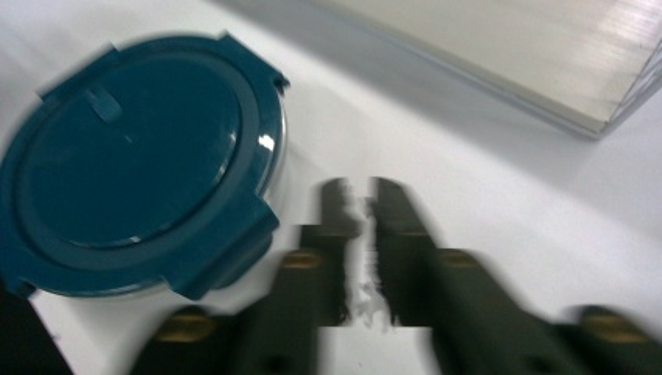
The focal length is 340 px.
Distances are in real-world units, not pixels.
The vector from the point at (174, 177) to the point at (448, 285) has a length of 13.0 cm.
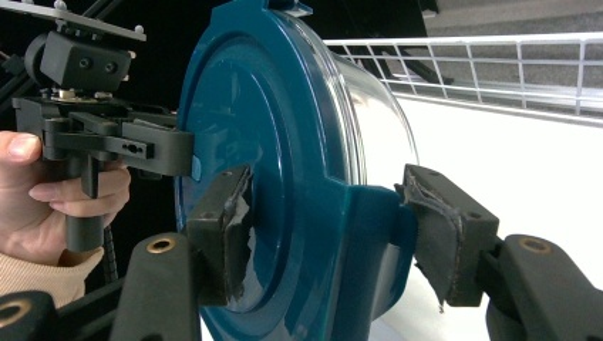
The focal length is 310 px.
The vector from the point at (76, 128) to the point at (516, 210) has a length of 40.0 cm.
